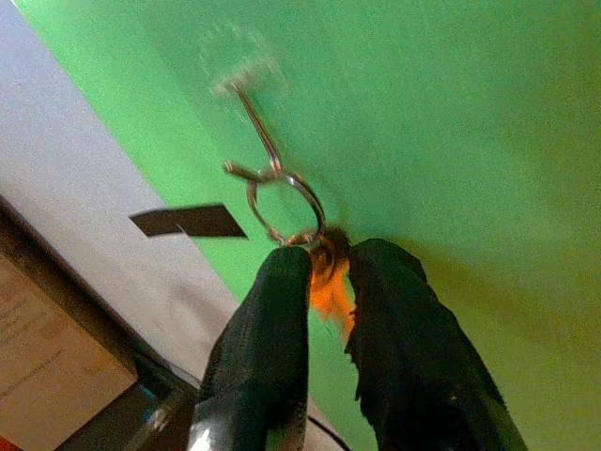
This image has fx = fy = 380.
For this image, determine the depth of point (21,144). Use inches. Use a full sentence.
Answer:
Relative to the camera, point (21,144) sits at a depth of 10.6 inches.
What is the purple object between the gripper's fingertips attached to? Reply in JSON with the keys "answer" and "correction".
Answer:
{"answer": "a metal ring", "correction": "The object between the fingertips is orange, not purple."}
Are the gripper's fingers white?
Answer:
No, the gripper's fingers are dark.
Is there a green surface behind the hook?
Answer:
Yes, there is.
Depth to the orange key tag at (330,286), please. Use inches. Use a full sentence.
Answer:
In camera coordinates, the orange key tag at (330,286) has a depth of 4.8 inches.
